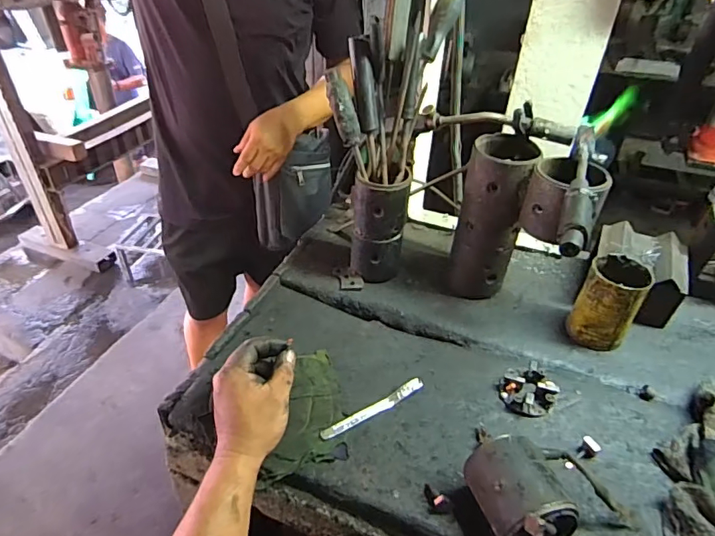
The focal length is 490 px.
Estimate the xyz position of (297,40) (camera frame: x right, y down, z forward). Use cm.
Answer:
(-12.0, -45.0, 98.1)

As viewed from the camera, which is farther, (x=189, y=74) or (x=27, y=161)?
(x=27, y=161)

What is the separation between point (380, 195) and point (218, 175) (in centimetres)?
50.6

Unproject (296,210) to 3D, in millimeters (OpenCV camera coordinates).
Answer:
(-133, -125, 1062)

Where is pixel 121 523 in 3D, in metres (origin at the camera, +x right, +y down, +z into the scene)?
(-0.630, 0.680, 1.250)

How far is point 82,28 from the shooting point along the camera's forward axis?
238.6 centimetres

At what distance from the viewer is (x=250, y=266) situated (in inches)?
48.53

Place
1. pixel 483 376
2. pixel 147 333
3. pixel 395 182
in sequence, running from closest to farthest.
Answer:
pixel 483 376 < pixel 395 182 < pixel 147 333

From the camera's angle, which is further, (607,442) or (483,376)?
(483,376)

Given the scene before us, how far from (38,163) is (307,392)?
2290 mm

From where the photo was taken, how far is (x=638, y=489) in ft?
1.757

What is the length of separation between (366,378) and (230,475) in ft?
0.752

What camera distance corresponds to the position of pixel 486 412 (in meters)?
0.613

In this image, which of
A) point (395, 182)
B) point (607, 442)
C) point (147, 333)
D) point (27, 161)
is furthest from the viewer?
point (27, 161)

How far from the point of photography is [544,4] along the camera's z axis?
0.805 m

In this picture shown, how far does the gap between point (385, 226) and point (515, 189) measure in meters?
0.186

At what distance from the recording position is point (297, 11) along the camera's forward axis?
93.1cm

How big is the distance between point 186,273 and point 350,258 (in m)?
0.553

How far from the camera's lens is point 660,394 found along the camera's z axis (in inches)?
25.19

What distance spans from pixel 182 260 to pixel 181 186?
18.1 cm

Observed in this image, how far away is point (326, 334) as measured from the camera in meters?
0.706

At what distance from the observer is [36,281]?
2.447 metres

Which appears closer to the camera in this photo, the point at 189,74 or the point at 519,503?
the point at 519,503
